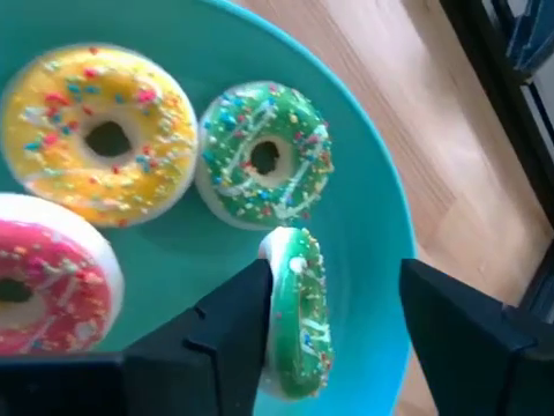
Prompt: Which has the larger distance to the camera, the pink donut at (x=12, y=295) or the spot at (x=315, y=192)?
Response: spot at (x=315, y=192)

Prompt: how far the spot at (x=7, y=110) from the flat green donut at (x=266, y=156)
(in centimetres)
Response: 6.9

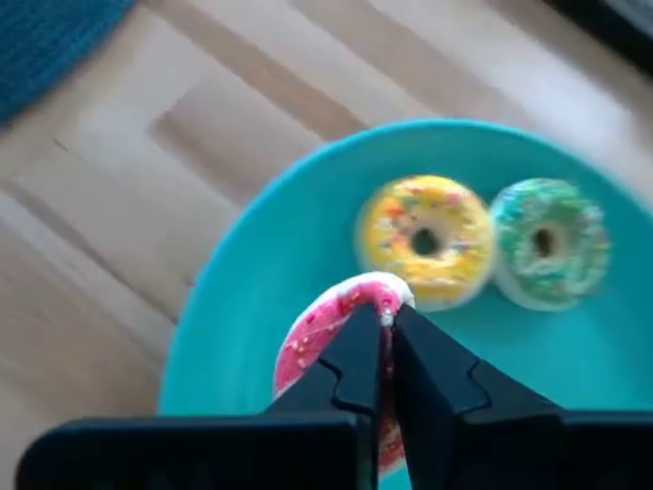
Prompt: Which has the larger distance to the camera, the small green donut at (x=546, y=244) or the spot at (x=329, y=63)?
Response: spot at (x=329, y=63)

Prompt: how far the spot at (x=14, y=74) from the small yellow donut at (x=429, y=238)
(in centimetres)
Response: 15.9

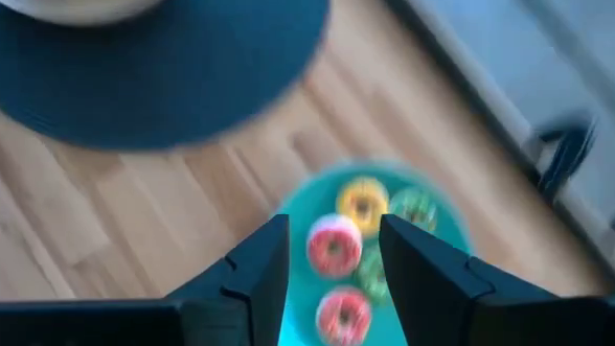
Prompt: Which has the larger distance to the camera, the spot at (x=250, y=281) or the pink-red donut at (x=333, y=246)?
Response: pink-red donut at (x=333, y=246)

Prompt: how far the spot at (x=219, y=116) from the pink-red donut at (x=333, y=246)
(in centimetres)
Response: 15.1

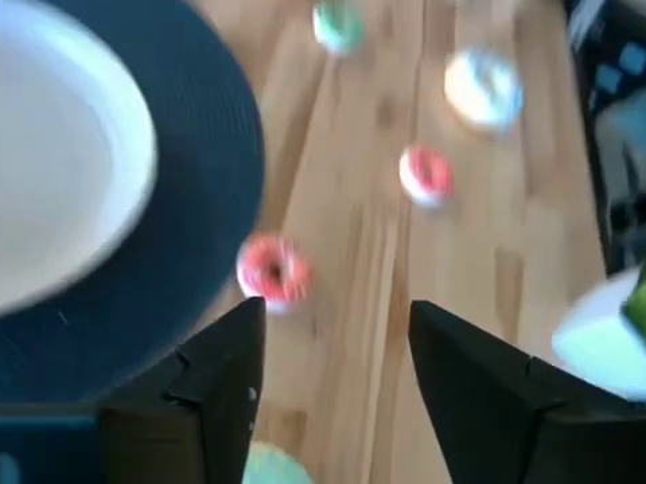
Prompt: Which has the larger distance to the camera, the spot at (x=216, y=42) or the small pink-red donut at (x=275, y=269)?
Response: spot at (x=216, y=42)

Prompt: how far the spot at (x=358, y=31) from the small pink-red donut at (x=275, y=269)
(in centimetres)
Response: 26.4

